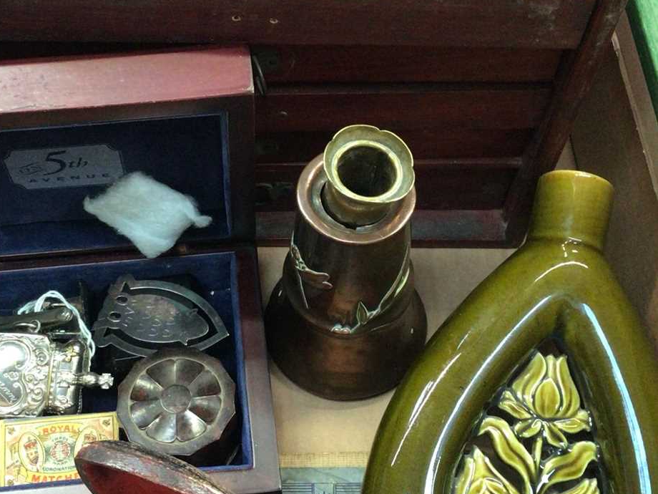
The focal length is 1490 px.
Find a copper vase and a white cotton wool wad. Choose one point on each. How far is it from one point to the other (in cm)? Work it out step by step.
Copper vase: at (349, 271), depth ≈ 60.2 cm
White cotton wool wad: at (146, 212), depth ≈ 67.8 cm
Offset in the image plane ≈ 9.1 cm
Depth offset = 67.8 - 60.2 = 7.6 cm
Distance = √(offset in the image plane² + depth offset²) = √(9.1² + 7.6²) = 11.9 cm
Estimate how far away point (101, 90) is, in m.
0.598
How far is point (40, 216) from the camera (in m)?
0.699
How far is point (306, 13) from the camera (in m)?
0.608
